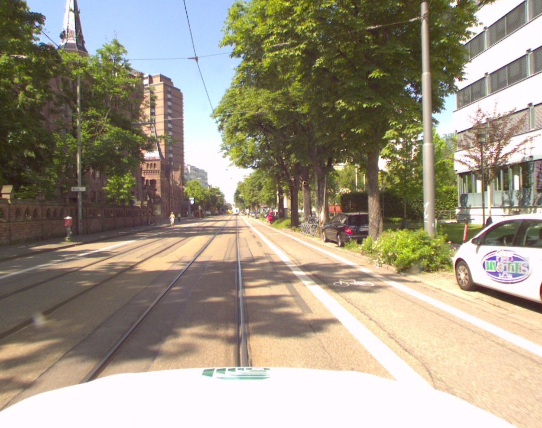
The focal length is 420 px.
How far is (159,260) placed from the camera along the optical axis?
12.9m

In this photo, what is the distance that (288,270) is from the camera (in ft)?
34.9

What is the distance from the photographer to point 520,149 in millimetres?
23661

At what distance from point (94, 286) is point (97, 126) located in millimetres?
35474

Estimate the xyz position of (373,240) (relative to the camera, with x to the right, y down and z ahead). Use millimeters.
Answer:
(3193, 835, 13940)

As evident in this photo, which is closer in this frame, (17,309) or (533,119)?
(17,309)

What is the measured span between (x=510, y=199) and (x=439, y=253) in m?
20.1

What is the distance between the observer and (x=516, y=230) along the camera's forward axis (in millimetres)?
6925

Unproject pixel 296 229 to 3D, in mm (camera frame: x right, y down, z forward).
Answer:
(1618, 1072, 30359)

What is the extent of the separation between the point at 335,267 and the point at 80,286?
632 centimetres

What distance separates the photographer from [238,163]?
128 ft

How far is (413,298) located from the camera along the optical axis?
742 centimetres

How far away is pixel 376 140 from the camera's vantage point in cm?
1597

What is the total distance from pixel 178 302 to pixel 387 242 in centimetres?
675

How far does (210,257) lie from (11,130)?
14.2m

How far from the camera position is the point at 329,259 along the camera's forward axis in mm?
12956

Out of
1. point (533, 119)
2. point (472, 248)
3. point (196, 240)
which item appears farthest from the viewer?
point (533, 119)

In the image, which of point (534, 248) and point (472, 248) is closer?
point (534, 248)

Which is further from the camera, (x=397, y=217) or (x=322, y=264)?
(x=397, y=217)

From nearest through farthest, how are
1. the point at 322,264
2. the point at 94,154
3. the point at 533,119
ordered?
the point at 322,264 < the point at 533,119 < the point at 94,154

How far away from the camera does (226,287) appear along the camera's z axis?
822cm

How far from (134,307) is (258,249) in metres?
9.70

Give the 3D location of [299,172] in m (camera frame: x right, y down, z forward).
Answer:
(2.16, -3.49, 35.77)
